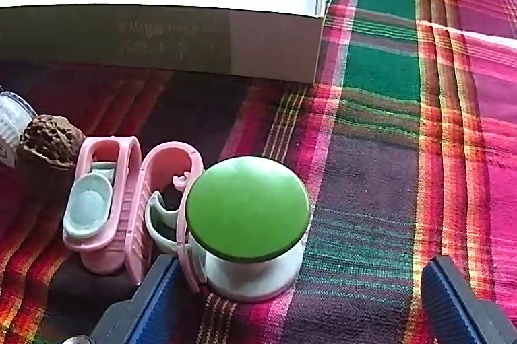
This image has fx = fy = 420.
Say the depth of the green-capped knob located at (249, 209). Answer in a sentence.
The camera sees the green-capped knob located at (249, 209) at a depth of 10.9 centimeters.

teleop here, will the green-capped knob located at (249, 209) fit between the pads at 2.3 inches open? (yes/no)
Yes

